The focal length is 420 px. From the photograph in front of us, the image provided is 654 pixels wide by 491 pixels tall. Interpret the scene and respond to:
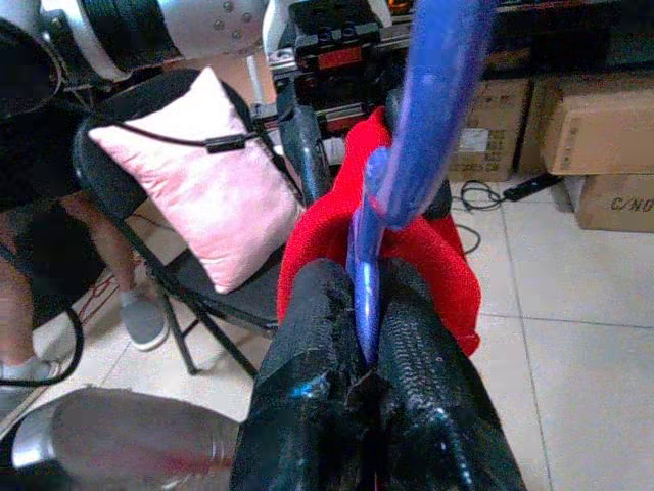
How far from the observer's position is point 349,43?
17.2 cm

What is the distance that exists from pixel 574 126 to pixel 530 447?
76.3cm

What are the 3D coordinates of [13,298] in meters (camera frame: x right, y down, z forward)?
(-0.755, 0.138, 0.993)

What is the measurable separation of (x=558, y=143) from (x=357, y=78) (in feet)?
3.55

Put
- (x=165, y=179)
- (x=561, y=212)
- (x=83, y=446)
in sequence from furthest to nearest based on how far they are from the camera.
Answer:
(x=561, y=212), (x=165, y=179), (x=83, y=446)

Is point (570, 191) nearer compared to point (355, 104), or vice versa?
point (355, 104)

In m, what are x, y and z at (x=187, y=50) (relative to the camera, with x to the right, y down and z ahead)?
(-0.082, -0.113, 0.243)

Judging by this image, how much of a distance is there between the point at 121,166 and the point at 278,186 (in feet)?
1.00

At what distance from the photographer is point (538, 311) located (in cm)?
100.4

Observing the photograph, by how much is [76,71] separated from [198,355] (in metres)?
1.00

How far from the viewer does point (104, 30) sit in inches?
8.96

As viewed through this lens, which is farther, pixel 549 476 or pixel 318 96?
pixel 549 476

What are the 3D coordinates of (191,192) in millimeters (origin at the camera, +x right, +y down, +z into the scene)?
(-254, -90, 776)

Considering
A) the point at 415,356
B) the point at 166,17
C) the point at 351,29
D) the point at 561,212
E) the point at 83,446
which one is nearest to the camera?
the point at 415,356

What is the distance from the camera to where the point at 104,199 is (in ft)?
2.49

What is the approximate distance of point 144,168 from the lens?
753 millimetres

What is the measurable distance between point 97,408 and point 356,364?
1.189ft

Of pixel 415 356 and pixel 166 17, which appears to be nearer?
pixel 415 356

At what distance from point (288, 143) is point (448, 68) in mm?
121

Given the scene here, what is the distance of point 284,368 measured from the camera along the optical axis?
6.1 centimetres

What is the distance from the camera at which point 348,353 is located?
64 millimetres

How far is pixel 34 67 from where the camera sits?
234 mm

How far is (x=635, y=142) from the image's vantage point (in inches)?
39.76
